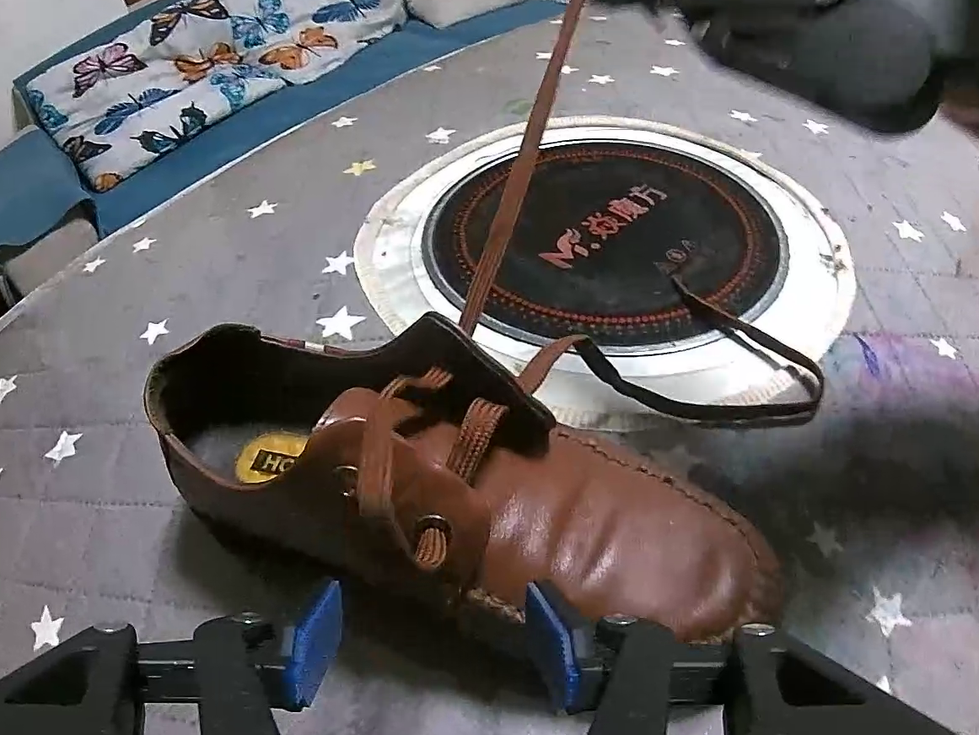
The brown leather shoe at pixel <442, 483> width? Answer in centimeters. 8 centimeters
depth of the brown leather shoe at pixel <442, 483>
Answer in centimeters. 18 centimeters
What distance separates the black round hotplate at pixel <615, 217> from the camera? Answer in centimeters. 38 centimeters
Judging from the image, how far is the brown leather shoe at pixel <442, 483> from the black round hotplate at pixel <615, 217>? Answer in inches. 11 inches
